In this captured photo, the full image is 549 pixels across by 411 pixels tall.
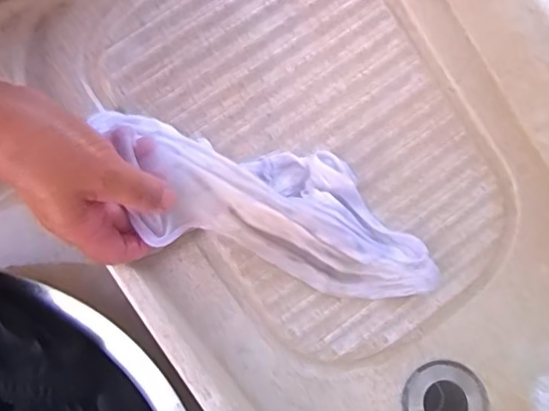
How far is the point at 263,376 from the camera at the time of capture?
424mm

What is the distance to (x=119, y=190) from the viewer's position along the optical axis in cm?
32.7

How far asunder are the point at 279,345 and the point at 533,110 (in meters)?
0.262

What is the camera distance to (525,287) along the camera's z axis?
1.477 ft

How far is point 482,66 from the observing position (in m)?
0.452

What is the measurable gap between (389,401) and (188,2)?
0.334 metres

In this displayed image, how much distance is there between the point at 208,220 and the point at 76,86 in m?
0.136

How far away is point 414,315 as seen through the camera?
0.438m

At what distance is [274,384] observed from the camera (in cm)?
42.5

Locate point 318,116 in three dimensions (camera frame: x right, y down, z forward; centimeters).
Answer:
(3.3, -6.8, 43.0)

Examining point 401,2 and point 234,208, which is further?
point 401,2

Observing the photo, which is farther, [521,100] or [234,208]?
[521,100]

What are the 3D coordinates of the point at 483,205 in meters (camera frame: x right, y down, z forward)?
(0.164, 0.000, 0.448)

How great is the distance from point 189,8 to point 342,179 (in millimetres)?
168

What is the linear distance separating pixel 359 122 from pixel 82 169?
8.41 inches

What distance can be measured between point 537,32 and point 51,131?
32.0 centimetres

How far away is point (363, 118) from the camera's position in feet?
1.425

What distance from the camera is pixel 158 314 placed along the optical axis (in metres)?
0.381

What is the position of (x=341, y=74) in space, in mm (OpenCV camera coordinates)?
(51, -99, 432)

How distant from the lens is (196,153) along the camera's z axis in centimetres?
39.2
